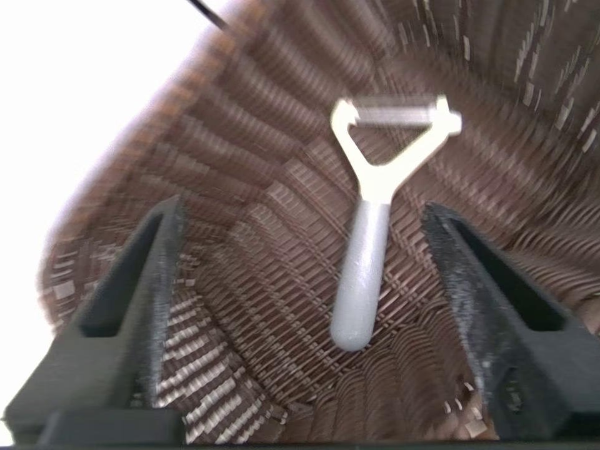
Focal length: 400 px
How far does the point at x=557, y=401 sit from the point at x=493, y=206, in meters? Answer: 0.179 m
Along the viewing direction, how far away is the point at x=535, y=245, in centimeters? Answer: 20.3 cm
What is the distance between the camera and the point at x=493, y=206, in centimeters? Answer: 23.2 cm
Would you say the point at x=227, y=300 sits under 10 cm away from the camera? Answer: no
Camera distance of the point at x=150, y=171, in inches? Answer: 8.3 in
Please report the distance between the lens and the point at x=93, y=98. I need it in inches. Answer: 7.2 in
